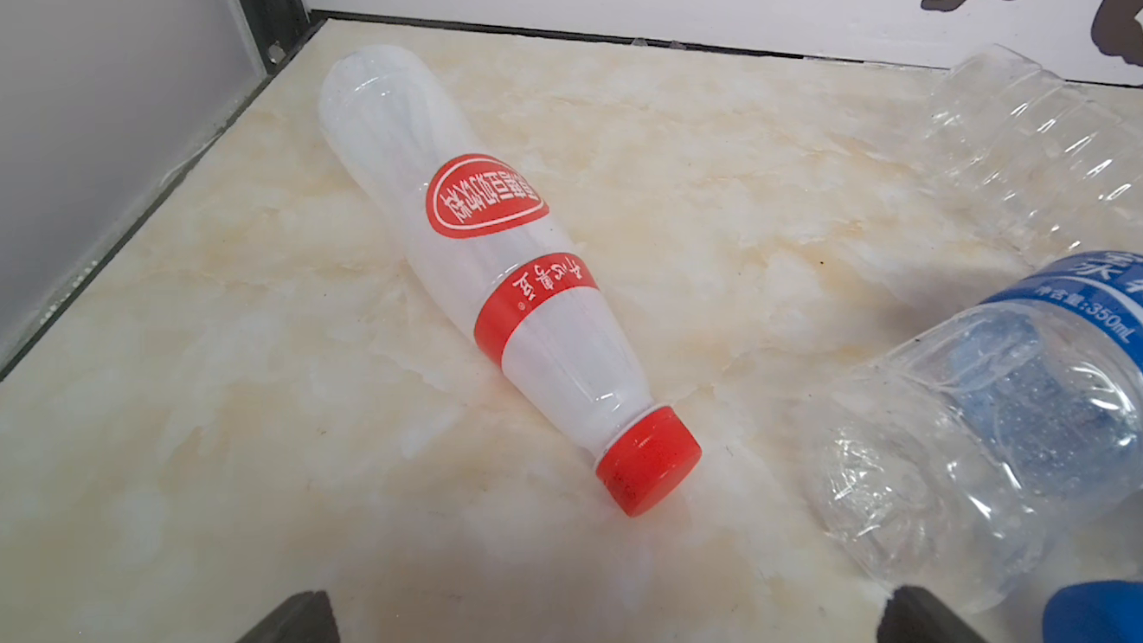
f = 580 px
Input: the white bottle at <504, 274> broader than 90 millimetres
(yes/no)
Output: no
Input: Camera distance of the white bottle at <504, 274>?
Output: 7.4 inches
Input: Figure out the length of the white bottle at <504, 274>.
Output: 8.0 inches
